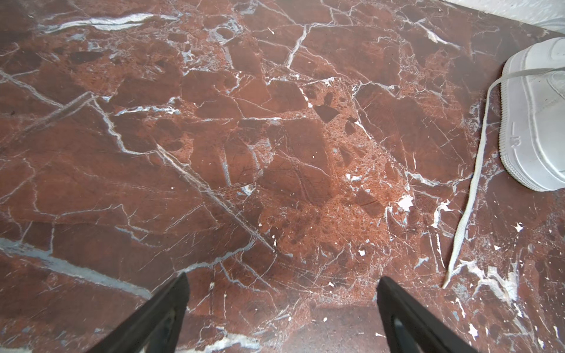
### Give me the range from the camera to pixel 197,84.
Pixel 197,84 sits about 214 mm away.

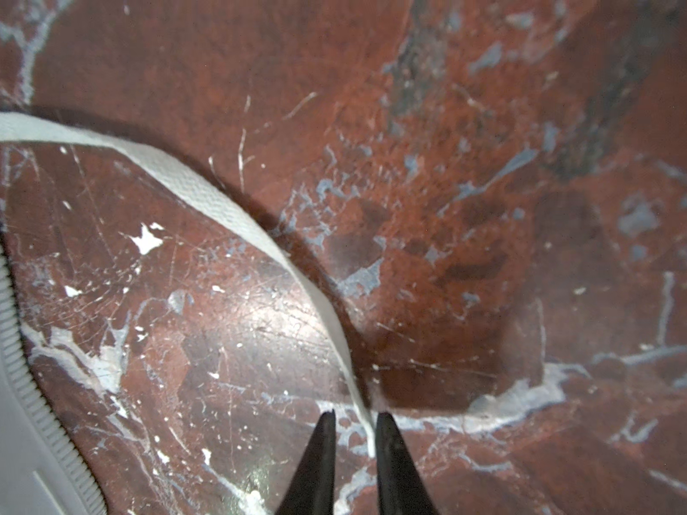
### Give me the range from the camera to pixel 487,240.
Pixel 487,240 sits about 77 mm away.

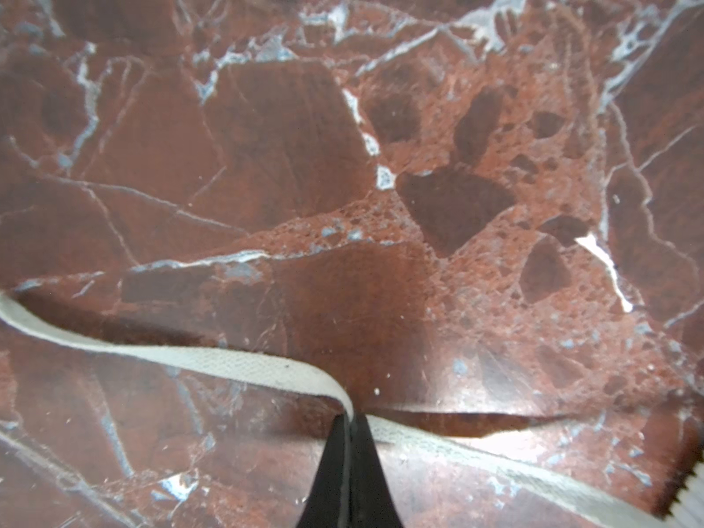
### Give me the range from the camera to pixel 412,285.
Pixel 412,285 sits about 90 mm away.

